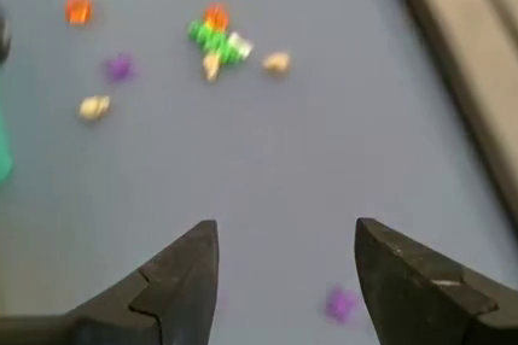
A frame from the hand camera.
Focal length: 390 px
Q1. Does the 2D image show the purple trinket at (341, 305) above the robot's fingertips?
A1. no

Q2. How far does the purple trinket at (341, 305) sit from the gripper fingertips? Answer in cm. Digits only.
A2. 22.3

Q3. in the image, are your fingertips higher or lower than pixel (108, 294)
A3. higher

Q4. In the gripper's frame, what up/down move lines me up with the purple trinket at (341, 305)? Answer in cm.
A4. down 14.6

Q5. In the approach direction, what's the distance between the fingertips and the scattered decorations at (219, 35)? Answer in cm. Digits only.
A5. 29.1

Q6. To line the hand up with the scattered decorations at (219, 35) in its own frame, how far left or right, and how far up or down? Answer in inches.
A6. left 1.5 / up 2.0

